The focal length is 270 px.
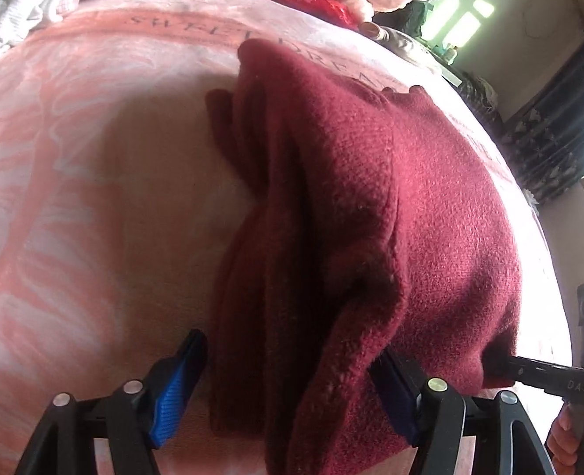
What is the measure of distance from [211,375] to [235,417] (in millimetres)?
21

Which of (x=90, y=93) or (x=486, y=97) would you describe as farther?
(x=486, y=97)

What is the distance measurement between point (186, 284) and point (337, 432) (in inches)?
3.56

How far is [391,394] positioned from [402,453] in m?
0.089

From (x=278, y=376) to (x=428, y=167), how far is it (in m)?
0.136

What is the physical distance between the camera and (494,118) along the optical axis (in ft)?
5.271

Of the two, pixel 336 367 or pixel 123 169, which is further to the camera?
pixel 123 169

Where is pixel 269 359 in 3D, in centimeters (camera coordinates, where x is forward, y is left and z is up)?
(7.6, 0.7, -3.7)

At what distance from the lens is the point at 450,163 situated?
160 mm

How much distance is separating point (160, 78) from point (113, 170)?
10.7 cm

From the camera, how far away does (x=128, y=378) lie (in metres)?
0.088

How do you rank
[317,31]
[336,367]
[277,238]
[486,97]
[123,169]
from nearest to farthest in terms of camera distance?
1. [336,367]
2. [277,238]
3. [123,169]
4. [317,31]
5. [486,97]

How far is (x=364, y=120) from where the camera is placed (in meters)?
0.099

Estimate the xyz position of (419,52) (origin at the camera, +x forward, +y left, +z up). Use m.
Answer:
(0.573, -0.363, 0.532)

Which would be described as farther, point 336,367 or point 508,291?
point 508,291

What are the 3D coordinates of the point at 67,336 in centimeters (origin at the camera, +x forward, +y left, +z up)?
(8.4, 10.0, -4.2)

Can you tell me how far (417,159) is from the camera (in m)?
0.137

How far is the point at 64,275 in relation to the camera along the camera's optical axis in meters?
0.094

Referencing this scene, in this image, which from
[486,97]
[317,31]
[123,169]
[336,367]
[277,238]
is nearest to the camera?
[336,367]

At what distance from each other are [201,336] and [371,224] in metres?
0.079

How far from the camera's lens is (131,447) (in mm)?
41

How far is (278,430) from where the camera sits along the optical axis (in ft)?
0.221

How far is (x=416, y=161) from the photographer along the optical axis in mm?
135
